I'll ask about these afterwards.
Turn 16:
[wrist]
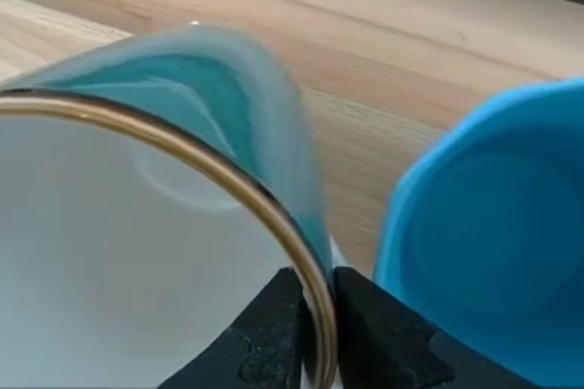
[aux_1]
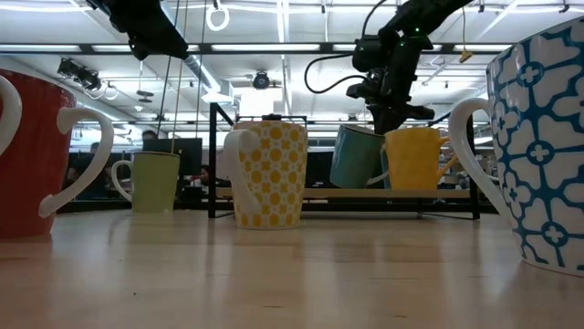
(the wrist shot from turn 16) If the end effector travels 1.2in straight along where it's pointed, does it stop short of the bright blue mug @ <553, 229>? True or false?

True

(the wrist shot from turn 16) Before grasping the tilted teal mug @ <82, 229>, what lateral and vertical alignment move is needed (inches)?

Left: 2.5in / up: 0.0in

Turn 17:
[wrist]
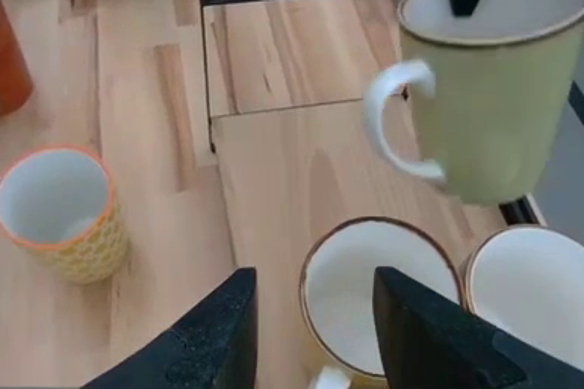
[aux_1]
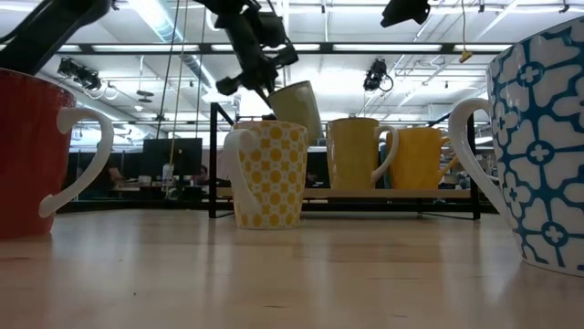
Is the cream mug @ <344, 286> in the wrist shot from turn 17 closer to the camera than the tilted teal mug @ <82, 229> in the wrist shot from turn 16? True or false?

False

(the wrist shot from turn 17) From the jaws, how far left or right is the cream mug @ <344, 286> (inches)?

Right: 1.1in

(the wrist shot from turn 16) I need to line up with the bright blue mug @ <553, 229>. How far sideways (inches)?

Right: 3.5in

